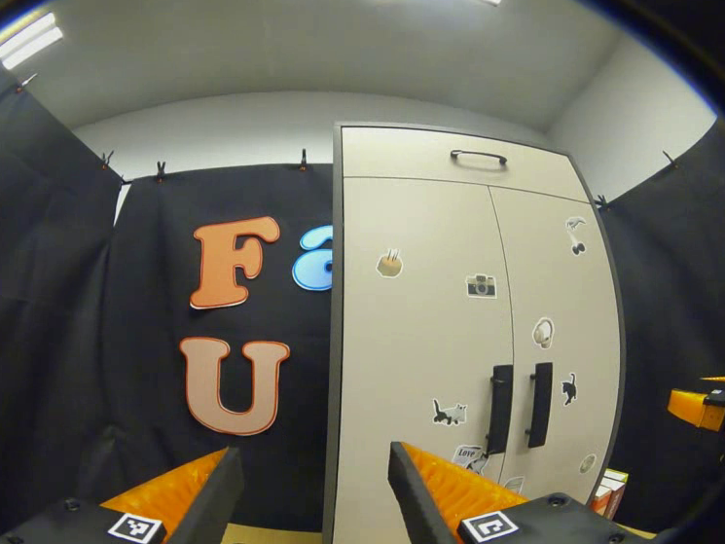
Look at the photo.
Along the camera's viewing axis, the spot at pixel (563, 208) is 54.3 centimetres out.
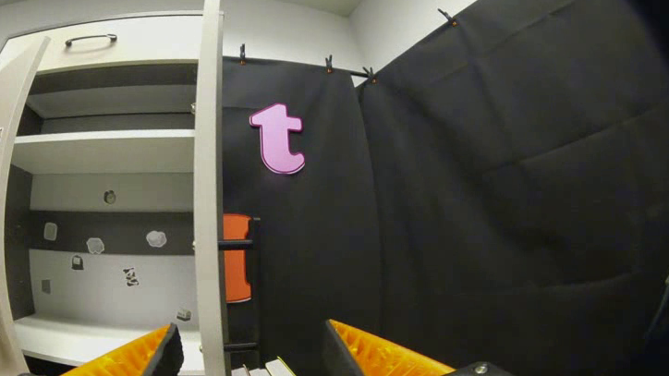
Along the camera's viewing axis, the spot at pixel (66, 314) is 31.7 centimetres out.
